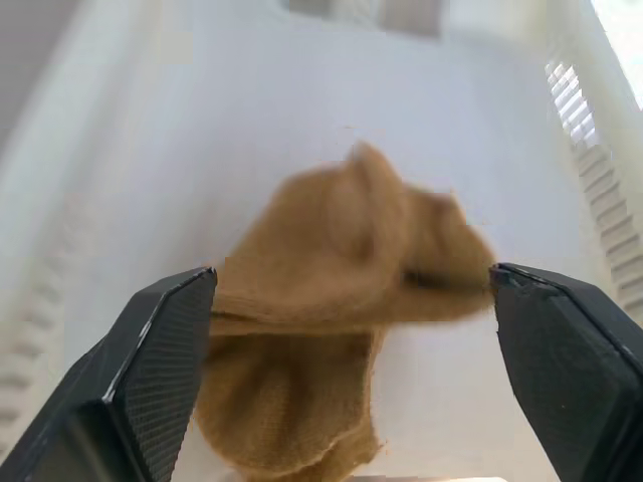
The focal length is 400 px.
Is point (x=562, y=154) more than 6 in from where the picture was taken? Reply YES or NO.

YES

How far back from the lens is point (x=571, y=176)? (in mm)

I'd say 229 mm.

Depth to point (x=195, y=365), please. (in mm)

It's roughly 85 mm from the lens.

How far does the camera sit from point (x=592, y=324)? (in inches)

Somewhere near 2.6 in.

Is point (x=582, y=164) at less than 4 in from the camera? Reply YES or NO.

NO

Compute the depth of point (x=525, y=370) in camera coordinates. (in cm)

It's roughly 8.2 cm from the lens.

